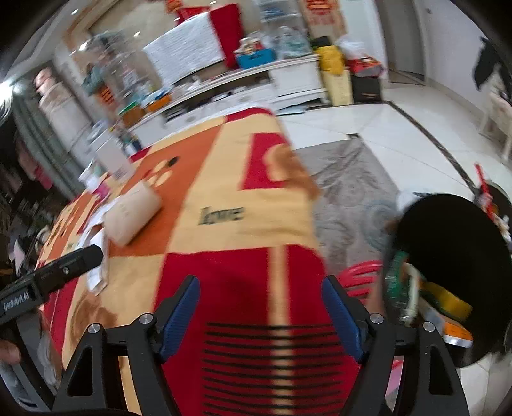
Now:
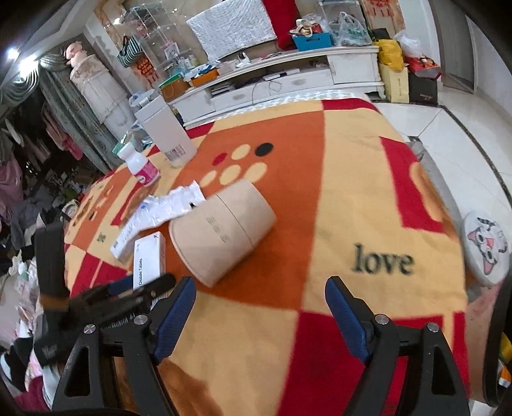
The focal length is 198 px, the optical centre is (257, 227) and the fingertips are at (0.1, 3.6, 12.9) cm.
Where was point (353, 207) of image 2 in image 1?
[212, 185]
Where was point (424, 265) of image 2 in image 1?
[253, 212]
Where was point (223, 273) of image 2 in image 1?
[128, 241]
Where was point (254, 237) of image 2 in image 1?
[145, 214]
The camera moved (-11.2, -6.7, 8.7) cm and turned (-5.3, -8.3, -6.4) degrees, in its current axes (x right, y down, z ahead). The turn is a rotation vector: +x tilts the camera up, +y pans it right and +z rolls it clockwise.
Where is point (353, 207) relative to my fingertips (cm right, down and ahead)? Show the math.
Match in image 1: (212, 185)
Lens distortion: too large to triangulate
Depth by eye ≈ 17.9 cm
Right of the camera ≈ 9.4 cm
Down from the camera ≈ -2.0 cm
Offset = (right, down, depth) - fingertips = (9.4, -2.0, 17.9) - (0.1, 3.6, 12.9) = (9.3, -5.6, 5.0) cm
Between the fingers? no
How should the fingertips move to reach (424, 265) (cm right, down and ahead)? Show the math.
Match in image 1: (253, 212)
Lens distortion: too large to triangulate
Depth by eye ≈ 12.1 cm
Right of the camera ≈ 14.1 cm
Down from the camera ≈ 3.2 cm
Offset = (right, down, depth) - fingertips = (14.1, 3.2, 12.1) - (0.1, 3.6, 12.9) = (14.0, -0.4, -0.8) cm
Between the fingers? no
